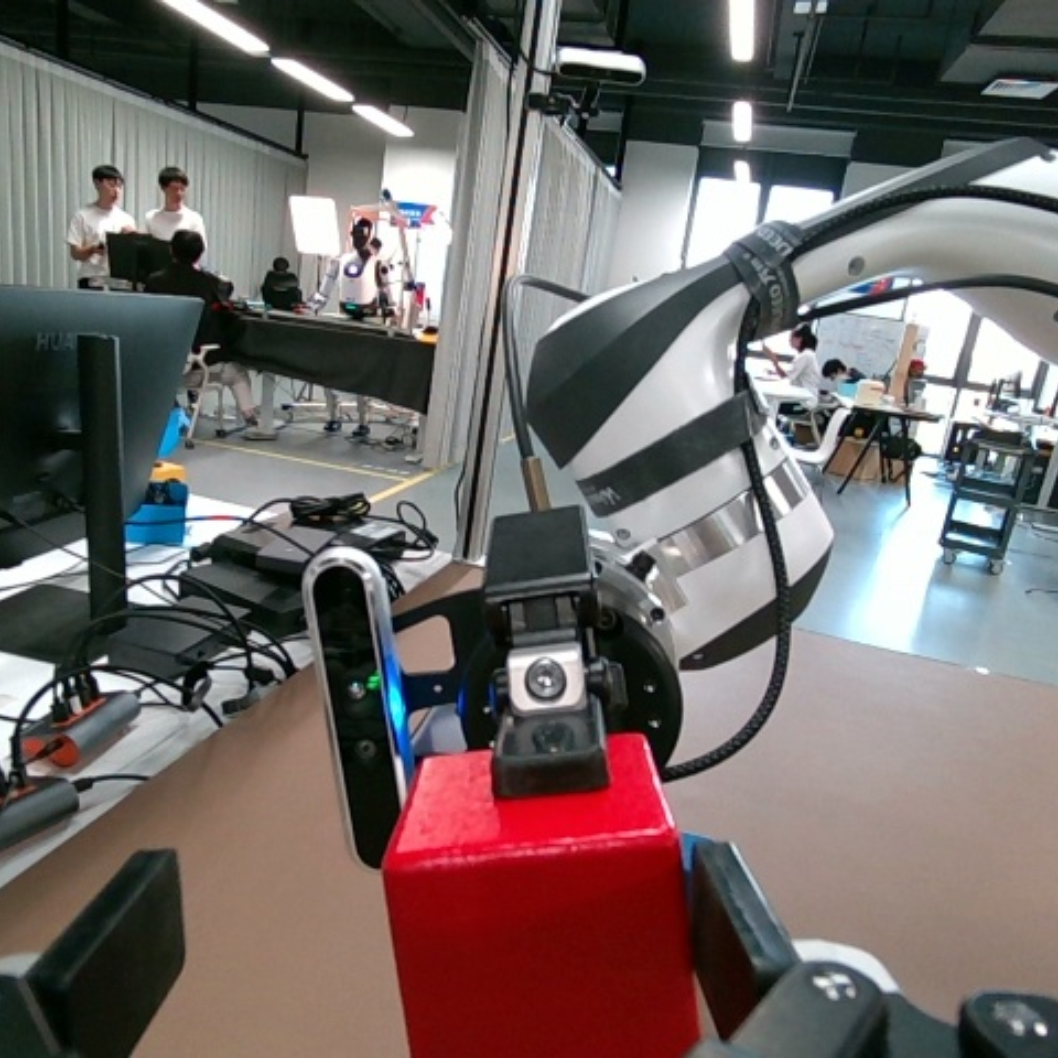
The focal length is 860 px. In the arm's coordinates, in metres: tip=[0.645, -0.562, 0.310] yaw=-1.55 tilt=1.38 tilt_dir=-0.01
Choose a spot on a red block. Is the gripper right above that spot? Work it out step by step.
Red block: pixel (541, 935)
Going straight down, the gripper lands at: (438, 862)
Offset right in the picture ≈ 0.020 m
Offset up in the picture ≈ -0.013 m
Picture right, in the arm's axes = (cos(yaw), sin(yaw)) = (cos(-1.55), sin(-1.55)) = (0.021, -1.000)
Picture up, in the arm's axes = (-sin(yaw), cos(yaw)) = (1.000, 0.021)
Move = offset right × picture right + offset up × picture up = 0.020 × (0.021, -1.000) + (-0.013) × (1.000, 0.021) = (-0.013, -0.020) m
New position = tip + move = (0.645, -0.562) + (-0.013, -0.020) = (0.632, -0.582) m
Distance to move = √((-0.013)² + (-0.020)²) = 0.024 m
Lined up (within 0.02 m)? 0.024 ≥ 0.02, so no
